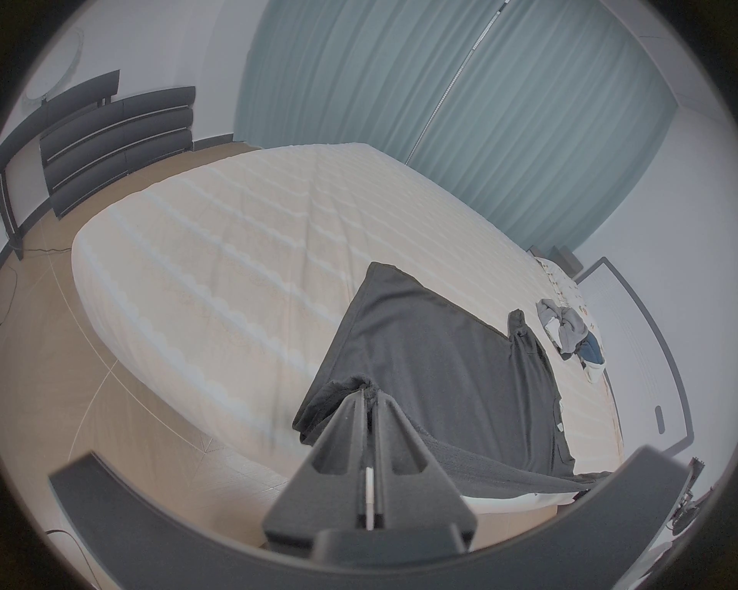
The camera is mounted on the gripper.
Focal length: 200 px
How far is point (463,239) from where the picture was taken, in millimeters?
About 667 mm.
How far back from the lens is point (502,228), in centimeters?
About 144.5 cm.
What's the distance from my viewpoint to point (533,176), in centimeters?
About 109.3 cm.
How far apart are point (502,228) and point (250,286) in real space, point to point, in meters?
About 1.851 m.
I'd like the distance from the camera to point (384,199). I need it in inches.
About 22.6 in.
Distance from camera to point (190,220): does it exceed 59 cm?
No.
